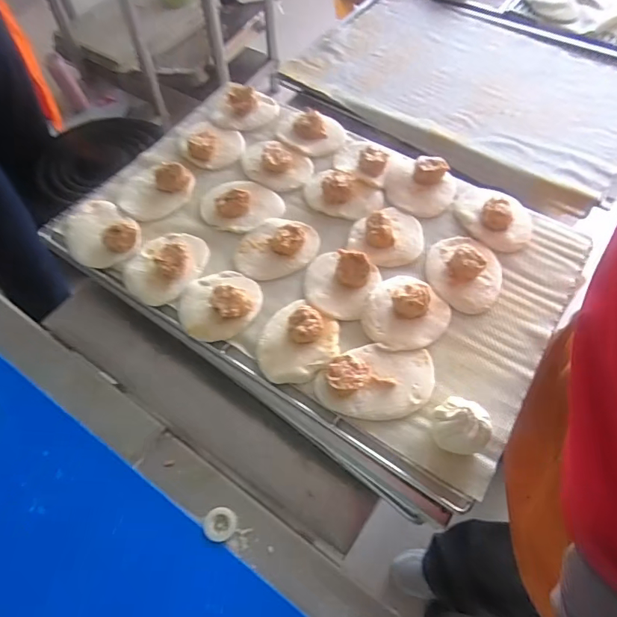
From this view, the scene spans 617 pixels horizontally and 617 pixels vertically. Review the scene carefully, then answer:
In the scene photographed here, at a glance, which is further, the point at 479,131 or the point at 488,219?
the point at 479,131

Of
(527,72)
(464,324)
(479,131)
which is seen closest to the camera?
(464,324)

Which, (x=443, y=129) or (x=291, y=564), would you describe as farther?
(x=443, y=129)

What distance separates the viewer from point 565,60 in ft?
2.80

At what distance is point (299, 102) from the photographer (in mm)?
889

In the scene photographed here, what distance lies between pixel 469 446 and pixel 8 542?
0.45 m

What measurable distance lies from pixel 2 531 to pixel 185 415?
20.2cm

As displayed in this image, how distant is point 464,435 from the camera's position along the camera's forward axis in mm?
440

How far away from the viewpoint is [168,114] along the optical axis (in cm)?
177.7

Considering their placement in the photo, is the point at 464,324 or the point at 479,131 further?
the point at 479,131

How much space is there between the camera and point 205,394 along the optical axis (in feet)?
1.91

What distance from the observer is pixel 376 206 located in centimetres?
62.4

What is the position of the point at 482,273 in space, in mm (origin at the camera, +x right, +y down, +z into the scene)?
(208, -43, 550)

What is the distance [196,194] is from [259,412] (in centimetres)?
31.0

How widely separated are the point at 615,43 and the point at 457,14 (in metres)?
0.31

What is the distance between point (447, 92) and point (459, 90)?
0.02 m

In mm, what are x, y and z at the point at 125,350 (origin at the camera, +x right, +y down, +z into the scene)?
(-239, 55, 598)

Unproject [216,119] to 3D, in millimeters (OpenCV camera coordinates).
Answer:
(-143, -293, 713)

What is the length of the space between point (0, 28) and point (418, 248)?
953mm

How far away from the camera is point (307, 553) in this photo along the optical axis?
0.46 meters

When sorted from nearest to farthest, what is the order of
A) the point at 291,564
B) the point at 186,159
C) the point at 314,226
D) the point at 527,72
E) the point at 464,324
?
the point at 291,564
the point at 464,324
the point at 314,226
the point at 186,159
the point at 527,72

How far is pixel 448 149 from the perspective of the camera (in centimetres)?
74.8

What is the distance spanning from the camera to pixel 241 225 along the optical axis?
601mm
